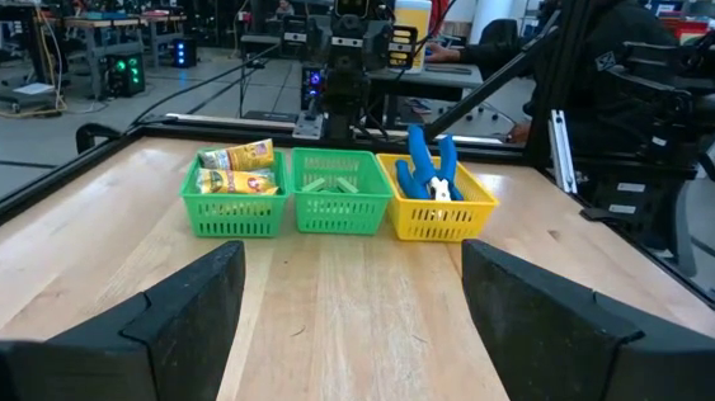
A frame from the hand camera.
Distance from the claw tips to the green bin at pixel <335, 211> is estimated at 34.9 centimeters.
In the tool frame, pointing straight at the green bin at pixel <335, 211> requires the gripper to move down.
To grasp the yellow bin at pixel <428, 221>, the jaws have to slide right.
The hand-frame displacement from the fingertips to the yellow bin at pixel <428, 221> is 11.7 centimeters right, 14.0 centimeters down and 31.6 centimeters forward.
